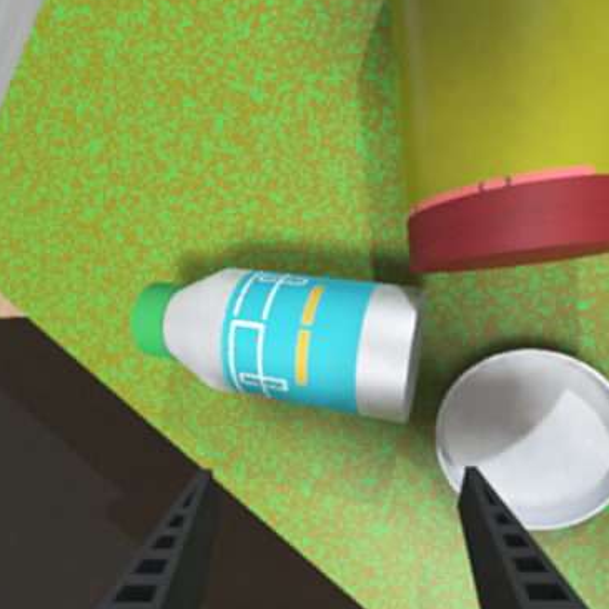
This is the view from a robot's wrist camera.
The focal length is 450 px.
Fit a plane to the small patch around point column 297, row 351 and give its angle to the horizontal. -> 2°
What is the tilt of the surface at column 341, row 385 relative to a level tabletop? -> 25°
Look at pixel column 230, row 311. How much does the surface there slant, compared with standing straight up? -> 68°
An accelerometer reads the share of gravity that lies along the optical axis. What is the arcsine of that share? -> 71°
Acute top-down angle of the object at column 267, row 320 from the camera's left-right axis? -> 6°
